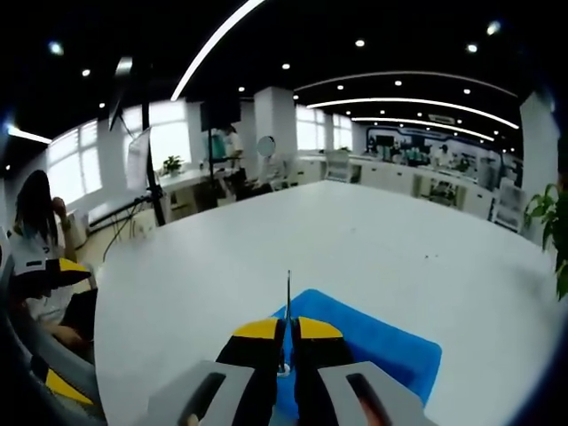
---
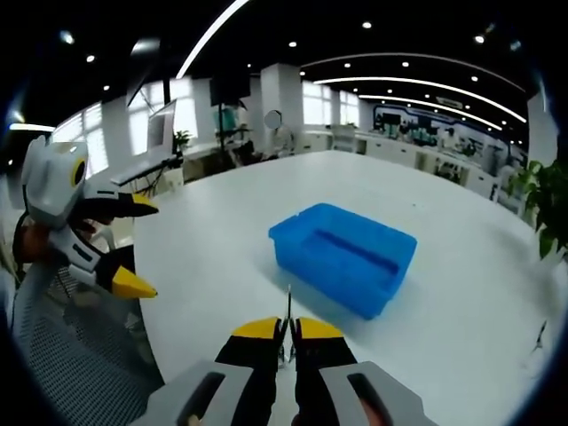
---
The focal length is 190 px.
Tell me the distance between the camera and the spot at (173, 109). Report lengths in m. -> 0.52 meters
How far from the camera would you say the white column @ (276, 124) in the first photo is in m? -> 3.68 meters
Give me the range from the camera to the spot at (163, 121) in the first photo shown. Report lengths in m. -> 3.02 meters
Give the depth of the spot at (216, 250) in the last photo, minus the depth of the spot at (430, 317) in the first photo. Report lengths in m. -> 0.11 meters
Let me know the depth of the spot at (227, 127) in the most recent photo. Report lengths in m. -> 1.60 meters
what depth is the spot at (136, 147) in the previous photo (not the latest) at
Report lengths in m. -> 0.53 meters
